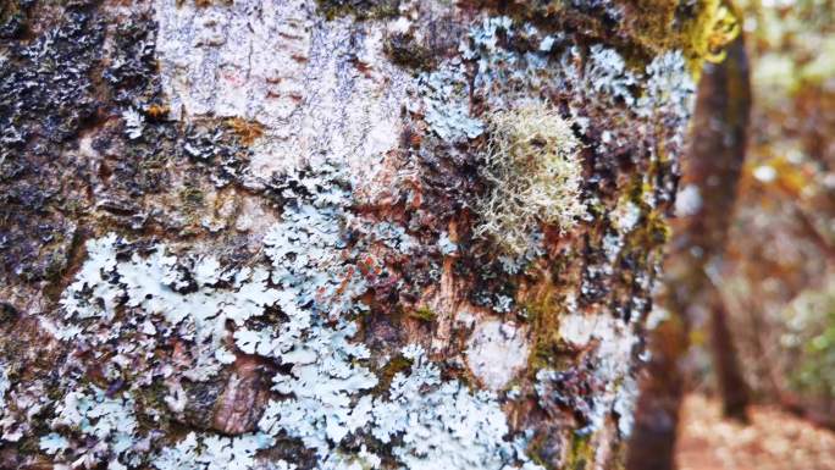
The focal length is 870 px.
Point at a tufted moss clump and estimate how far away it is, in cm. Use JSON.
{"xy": [529, 176], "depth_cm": 30.4}
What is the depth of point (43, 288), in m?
0.274
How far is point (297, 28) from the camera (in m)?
0.289
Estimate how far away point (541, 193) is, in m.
0.304
